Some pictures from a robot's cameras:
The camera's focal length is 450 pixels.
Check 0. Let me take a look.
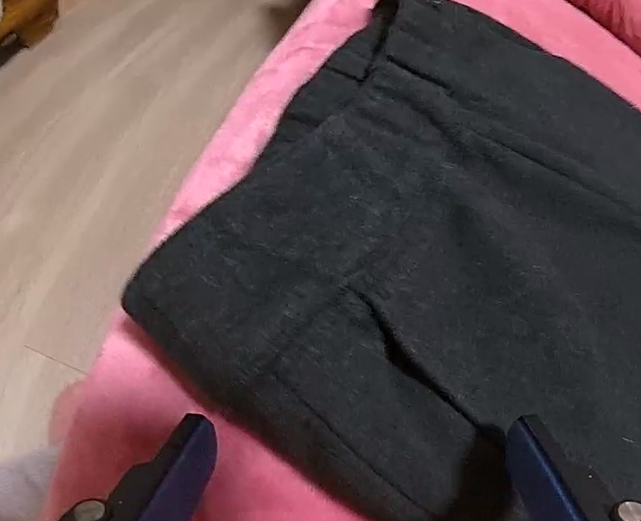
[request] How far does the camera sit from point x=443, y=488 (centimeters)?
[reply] 11.5 cm.
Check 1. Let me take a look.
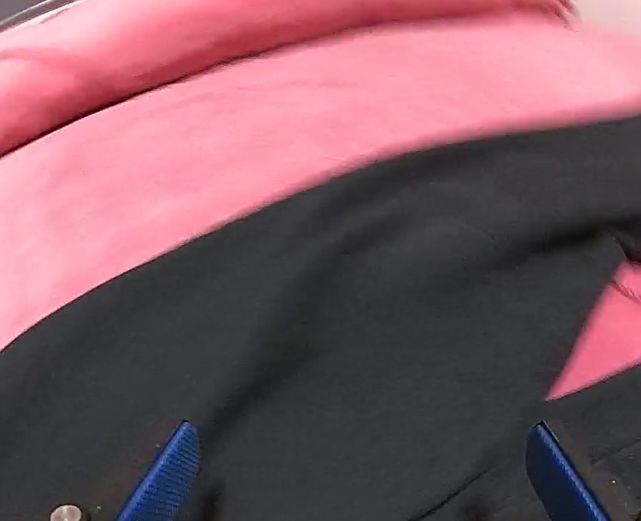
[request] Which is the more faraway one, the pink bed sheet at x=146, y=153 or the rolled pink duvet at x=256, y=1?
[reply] The rolled pink duvet.
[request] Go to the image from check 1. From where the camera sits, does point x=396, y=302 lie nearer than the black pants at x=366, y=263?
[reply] Yes.
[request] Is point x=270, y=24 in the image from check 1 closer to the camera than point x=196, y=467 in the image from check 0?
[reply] No.
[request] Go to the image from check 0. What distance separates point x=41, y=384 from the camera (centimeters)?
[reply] 53.0 cm.
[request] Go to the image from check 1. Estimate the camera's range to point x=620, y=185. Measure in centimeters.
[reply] 25.4 cm.
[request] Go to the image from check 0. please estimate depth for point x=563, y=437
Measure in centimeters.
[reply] 13.3 cm.
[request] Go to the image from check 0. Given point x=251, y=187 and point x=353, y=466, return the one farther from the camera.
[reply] Point x=251, y=187.
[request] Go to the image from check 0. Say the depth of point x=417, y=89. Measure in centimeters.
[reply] 22.3 cm.
